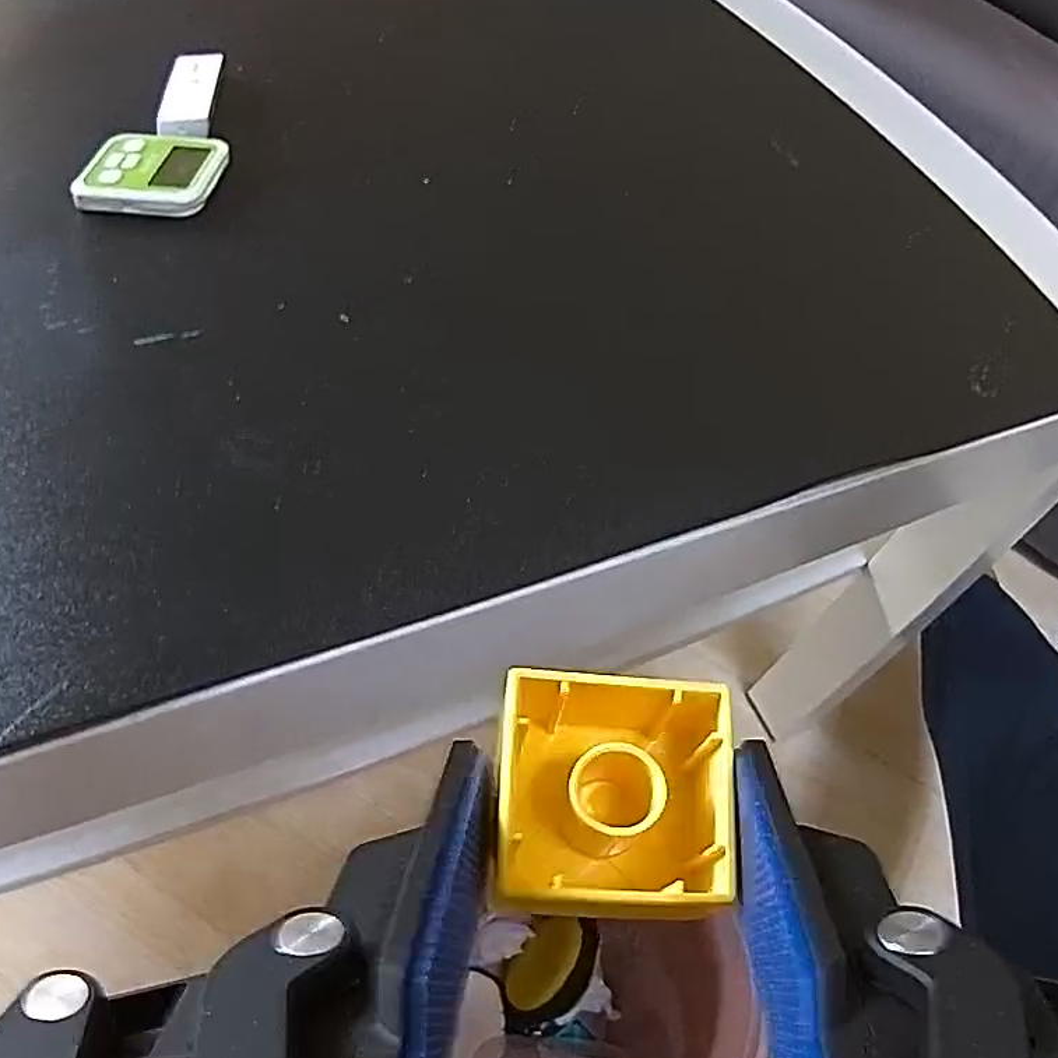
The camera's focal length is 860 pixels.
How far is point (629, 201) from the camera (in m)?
0.294
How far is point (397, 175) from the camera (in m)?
0.269
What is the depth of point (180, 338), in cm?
20.6
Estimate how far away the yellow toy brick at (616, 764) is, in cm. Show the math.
True span ≈ 3.3 cm
Opposite edges: (614, 917), (618, 675)
Apparent span = √((618 − 614)² + (917 − 675)²) = 242 px
Depth = focal length × true span ÷ apparent span = 860 × 3.3 ÷ 242 = 11.7 cm
